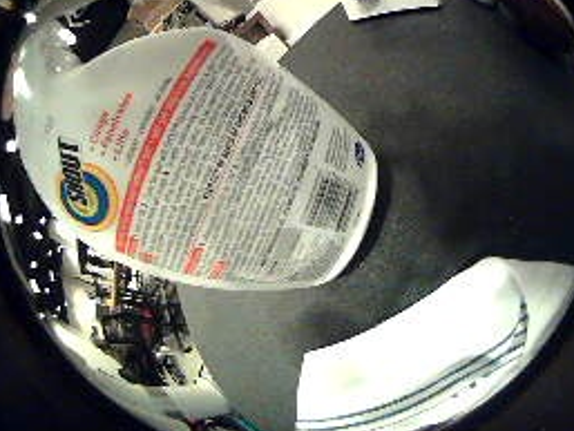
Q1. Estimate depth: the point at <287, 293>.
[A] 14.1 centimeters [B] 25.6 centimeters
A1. A

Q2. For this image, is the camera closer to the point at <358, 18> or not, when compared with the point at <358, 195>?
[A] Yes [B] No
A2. B

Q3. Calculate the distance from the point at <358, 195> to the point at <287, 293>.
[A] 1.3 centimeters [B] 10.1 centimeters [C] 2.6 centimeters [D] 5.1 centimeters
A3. B

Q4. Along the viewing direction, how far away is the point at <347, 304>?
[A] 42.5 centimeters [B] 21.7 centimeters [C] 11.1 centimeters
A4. C

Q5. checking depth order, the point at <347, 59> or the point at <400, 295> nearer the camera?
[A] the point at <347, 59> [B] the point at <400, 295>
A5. B

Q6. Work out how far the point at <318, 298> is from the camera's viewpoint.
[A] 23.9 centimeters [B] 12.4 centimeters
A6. B

